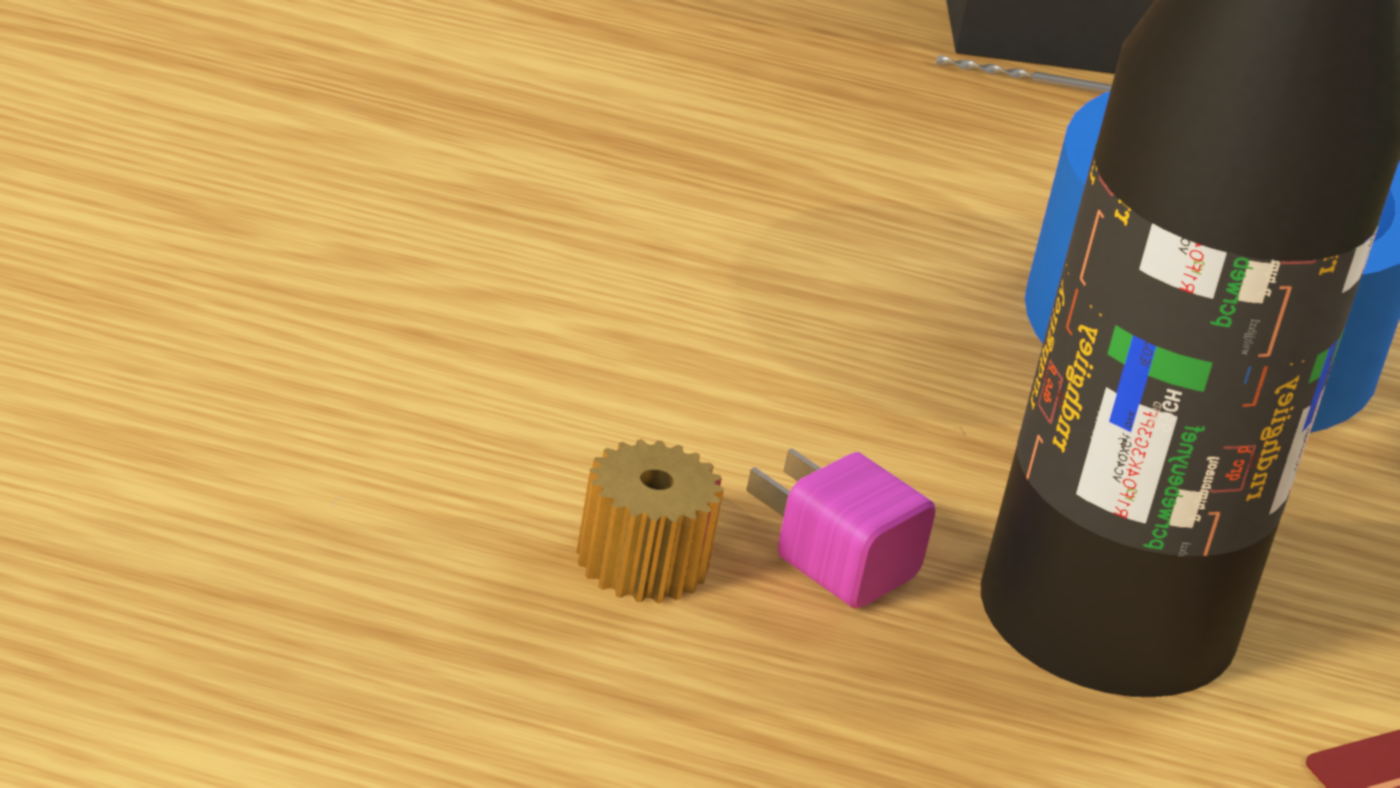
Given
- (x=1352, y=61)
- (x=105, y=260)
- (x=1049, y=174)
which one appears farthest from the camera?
(x=1049, y=174)

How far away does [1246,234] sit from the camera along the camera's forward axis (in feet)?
1.951

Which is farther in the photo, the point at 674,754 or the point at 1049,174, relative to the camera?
the point at 1049,174

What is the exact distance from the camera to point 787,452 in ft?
2.278

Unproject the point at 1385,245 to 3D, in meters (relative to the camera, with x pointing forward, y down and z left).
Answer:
(0.747, -0.037, -0.170)

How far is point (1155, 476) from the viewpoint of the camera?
62.9cm

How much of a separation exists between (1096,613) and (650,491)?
0.100 m

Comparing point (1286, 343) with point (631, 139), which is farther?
point (631, 139)

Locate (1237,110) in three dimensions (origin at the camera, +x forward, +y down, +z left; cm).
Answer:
(58.4, -5.5, -10.4)

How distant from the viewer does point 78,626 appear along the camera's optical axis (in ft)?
2.061

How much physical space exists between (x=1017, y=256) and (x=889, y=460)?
10.9 centimetres

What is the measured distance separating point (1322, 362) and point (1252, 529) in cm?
4.2

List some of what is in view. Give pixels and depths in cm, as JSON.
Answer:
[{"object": "gear", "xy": [649, 520], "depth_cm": 65.1}]

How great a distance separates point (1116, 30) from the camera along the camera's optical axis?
89.5 cm

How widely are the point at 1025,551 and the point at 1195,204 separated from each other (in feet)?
0.328

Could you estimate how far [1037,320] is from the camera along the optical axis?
30.60 inches

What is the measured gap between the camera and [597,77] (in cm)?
85.4

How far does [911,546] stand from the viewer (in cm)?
67.5
